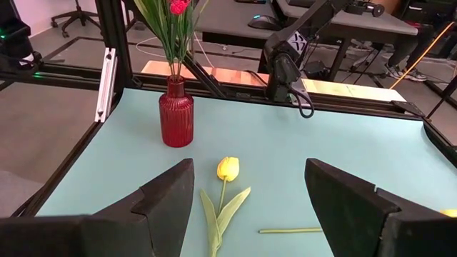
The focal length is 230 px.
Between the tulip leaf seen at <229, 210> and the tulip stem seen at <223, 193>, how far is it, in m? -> That's roughly 0.039 meters.
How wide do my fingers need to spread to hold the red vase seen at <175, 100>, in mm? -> Roughly 54 millimeters.
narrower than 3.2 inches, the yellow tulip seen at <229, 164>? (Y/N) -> Y
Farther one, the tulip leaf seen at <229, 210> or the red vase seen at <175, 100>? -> The red vase is further away.
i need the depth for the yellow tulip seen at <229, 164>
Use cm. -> 37.2 centimeters.
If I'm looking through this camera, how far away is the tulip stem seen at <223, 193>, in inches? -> Close to 14.2 inches.
